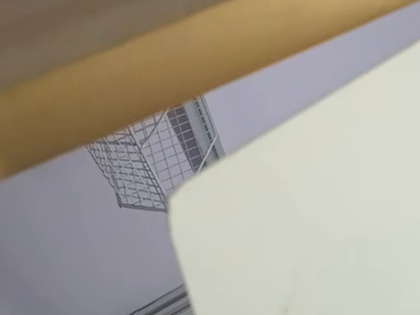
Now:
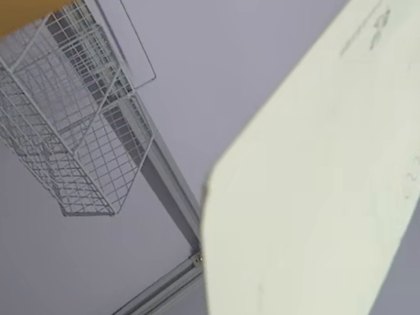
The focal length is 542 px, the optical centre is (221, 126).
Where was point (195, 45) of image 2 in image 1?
hidden
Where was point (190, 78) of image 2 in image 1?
[255, 82]
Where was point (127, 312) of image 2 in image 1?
[161, 308]
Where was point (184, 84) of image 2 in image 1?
[249, 87]
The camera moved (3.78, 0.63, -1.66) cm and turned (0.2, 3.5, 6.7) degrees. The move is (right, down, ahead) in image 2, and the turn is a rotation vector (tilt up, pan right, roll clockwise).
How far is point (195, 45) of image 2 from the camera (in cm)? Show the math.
Match in image 1: hidden, so can't triangulate
Depth by eye: about 72.3 cm
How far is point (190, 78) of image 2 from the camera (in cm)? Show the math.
Match in image 1: (255, 82)
Lens distortion: small
Corrected for the turn = (255, 82) rotated by (-0.2, -3.5, -6.7) degrees = (217, 82)
Shift in x = 217 - 190 = 27 px
Pixels from centre = 217 - 221 = -4 px
Depth = (focal length * move right - pixels from centre * move ahead) / shift = (542 * 3.78 - (-4) * (-1.66)) / 27 = (2048.76 - 6.64) / 27 = 2042.12 / 27 = 75.6 cm
